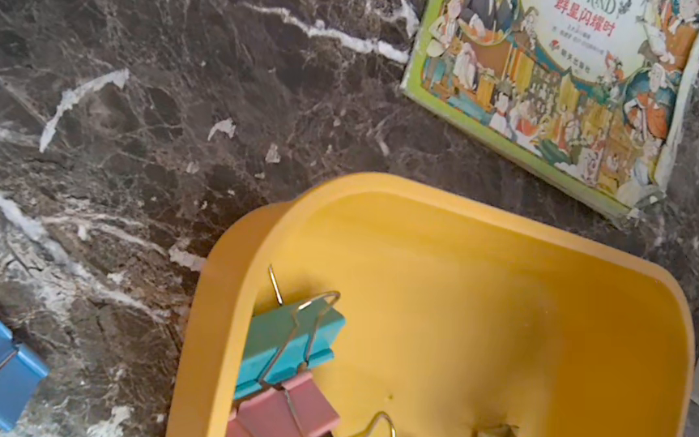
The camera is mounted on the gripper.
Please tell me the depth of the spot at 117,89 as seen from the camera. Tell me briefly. The spot at 117,89 appears at a camera distance of 7.4 inches.
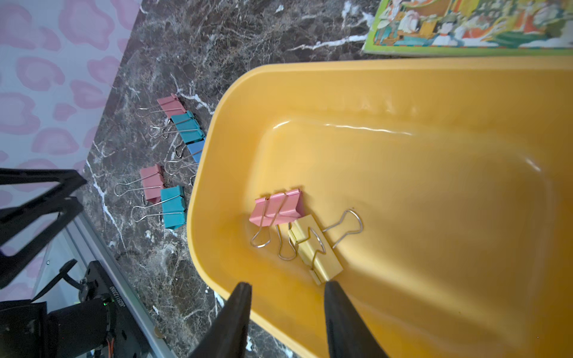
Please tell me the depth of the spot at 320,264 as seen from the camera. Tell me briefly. The spot at 320,264 appears at a camera distance of 6.2 inches.
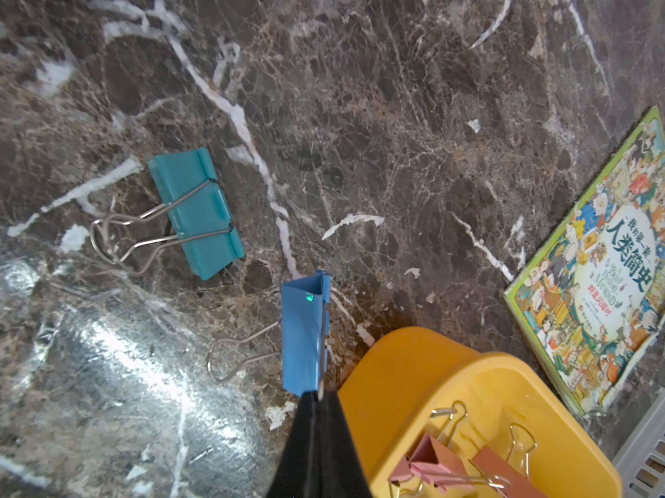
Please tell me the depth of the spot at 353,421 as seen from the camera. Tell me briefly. The spot at 353,421 appears at a camera distance of 5.7 inches.
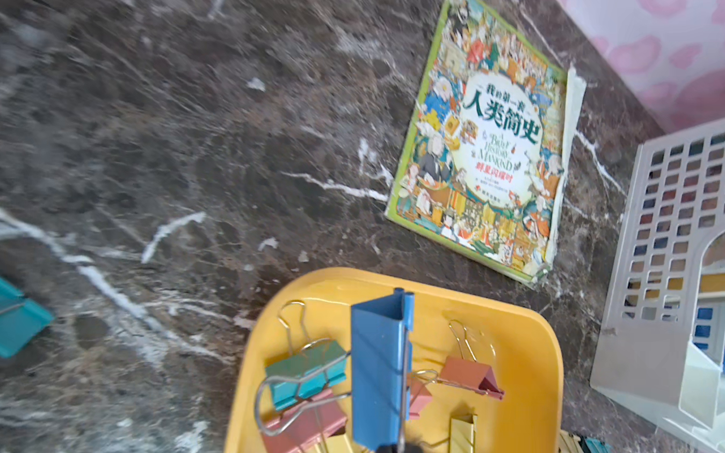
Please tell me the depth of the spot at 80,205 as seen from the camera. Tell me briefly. The spot at 80,205 appears at a camera distance of 8.4 inches.
